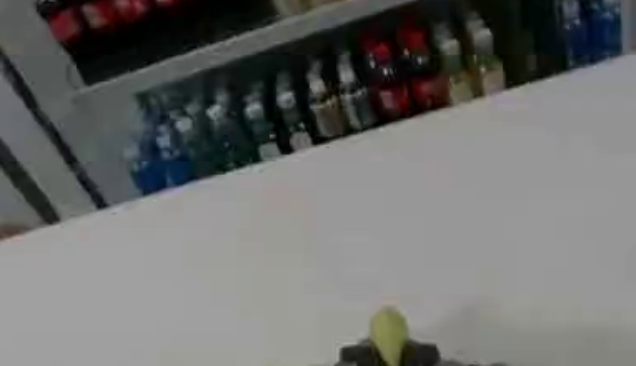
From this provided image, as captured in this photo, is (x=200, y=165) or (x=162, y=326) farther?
(x=200, y=165)

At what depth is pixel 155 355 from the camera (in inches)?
12.18

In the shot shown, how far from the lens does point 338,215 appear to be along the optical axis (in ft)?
1.186

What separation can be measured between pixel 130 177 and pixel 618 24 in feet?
3.584

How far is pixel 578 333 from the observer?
220mm

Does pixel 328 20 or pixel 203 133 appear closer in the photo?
pixel 328 20

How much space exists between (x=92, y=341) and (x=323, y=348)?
0.521ft

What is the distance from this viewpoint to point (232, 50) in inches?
44.58

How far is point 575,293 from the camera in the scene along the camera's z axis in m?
0.239

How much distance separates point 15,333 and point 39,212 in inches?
72.64

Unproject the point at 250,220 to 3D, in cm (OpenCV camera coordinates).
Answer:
(-4.6, 2.7, 39.5)

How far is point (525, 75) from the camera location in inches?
43.10

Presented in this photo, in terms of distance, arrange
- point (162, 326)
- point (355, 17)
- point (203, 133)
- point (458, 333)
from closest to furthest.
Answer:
point (458, 333) → point (162, 326) → point (355, 17) → point (203, 133)

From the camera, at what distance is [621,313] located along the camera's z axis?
221 millimetres

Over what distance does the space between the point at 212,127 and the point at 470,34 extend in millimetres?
581

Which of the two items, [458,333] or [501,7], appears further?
[501,7]

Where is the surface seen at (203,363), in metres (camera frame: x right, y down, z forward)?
(-0.060, 0.095, 0.289)

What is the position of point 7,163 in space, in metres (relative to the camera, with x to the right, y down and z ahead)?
(-1.034, -0.058, 1.973)

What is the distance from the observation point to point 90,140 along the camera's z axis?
4.484 feet

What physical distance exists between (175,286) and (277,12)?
86.9cm

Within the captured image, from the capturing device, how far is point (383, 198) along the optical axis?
360 mm

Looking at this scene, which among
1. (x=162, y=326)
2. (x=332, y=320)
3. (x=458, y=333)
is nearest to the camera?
(x=458, y=333)

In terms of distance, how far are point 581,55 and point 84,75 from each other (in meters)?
1.030
